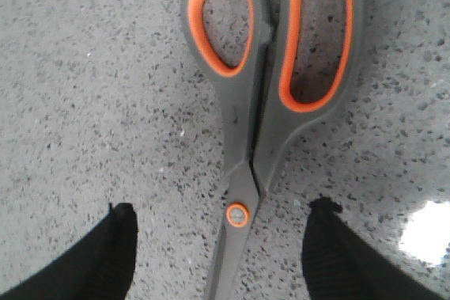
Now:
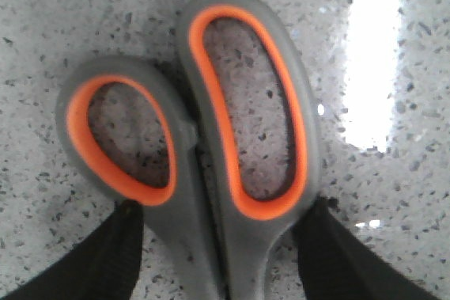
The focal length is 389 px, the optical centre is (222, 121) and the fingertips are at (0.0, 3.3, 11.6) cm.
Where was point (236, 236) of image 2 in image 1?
[271, 117]
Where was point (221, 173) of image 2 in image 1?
[277, 68]
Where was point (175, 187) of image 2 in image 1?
[242, 68]
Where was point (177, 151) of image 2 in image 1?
[253, 42]
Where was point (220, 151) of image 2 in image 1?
[282, 51]
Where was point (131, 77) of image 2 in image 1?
out of view
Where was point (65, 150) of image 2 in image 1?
[176, 19]
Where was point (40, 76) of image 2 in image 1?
out of view
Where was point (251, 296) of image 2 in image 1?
[267, 163]
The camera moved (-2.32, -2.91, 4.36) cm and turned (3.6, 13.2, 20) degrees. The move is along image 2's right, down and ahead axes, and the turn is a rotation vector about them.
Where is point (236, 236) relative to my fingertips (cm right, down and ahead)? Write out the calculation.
Same point in image 1: (271, 117)
Lens distortion: small
Without the rotation = (271, 117) rotated by (-3.6, -13.2, -20) degrees = (183, 140)
Disparity in y = 140 - 236 = -96 px
Pixels from centre = 140 - 121 = 19 px
Depth = (focal length × move down - pixels from centre × move ahead) / disparity = (389 × (-2.91) - 19 × 4.36) / (-96) = (-1131.99 - 82.84) / (-96) = -1214.83 / (-96) = 12.7 cm
Right of the camera = (x - centre x) × depth / focal length = (236 - 222) × 12.7 / 389 = 0.5 cm
Down from the camera = (y - centre y) × depth / focal length = (236 - 121) × 12.7 / 389 = 3.8 cm
Offset = (right, down, depth) - fingertips = (0.5, 3.8, 12.7) - (0.0, 3.3, 11.6) = (0.5, 0.5, 1.1) cm
Between the fingers? maybe
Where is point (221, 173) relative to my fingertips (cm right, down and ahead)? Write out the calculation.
Same point in image 1: (277, 68)
Lens distortion: small
Without the rotation = (277, 68) rotated by (-3.6, -13.2, -20) degrees = (172, 92)
Disparity in y = 92 - 173 = -81 px
Pixels from centre = 92 - 121 = -29 px
Depth = (focal length × move down - pixels from centre × move ahead) / disparity = (389 × (-2.91) - (-29) × 4.36) / (-81) = (-1131.99 - (-126.44)) / (-81) = -1005.55 / (-81) = 12.4 cm
Right of the camera = (x - centre x) × depth / focal length = (221 - 222) × 12.4 / 389 = 0.0 cm
Down from the camera = (y - centre y) × depth / focal length = (173 - 121) × 12.4 / 389 = 1.7 cm
Offset = (right, down, depth) - fingertips = (0.0, 1.7, 12.4) - (0.0, 3.3, 11.6) = (0.0, -1.6, 0.8) cm
Between the fingers? maybe
